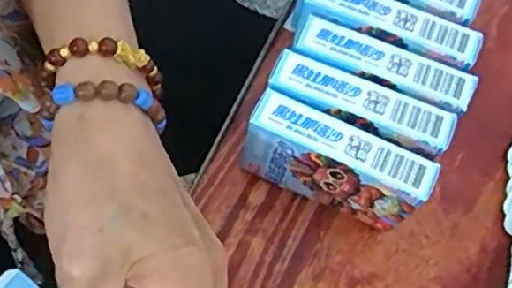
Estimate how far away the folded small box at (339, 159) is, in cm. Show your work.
Endpoints: (247, 122), (425, 202)
Physical size: about 10.4 cm
Size in pixels = sqrt((425 - 247)^2 + (202 - 122)^2) = 195 px
Focal length: about 580 px
Distance = focal length * physical size / size in pixels = 580 * 10.4 / 195 = 30.9 cm
